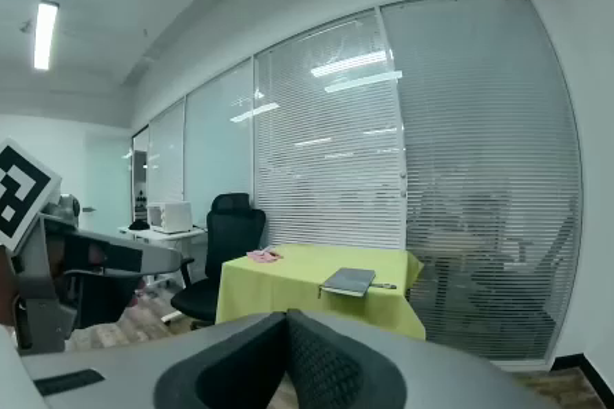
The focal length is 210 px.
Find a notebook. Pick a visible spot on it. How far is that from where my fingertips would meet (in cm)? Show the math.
Where the fingertips would meet: at (278, 304), depth ≈ 10.7 cm
Notebook: at (351, 281), depth ≈ 65.9 cm
Forward = object depth − fingertip depth = 65.9 − 10.7 = 55.2 cm
Right of the fingertips ≈ 20.7 cm
Down from the fingertips ≈ 19.6 cm
Distance = √(forward² + right² + down²) = √(55.2² + 20.7² + 19.6²) = 62.1 cm
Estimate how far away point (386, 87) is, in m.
1.089
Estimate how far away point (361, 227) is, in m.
1.201
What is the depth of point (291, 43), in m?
1.412
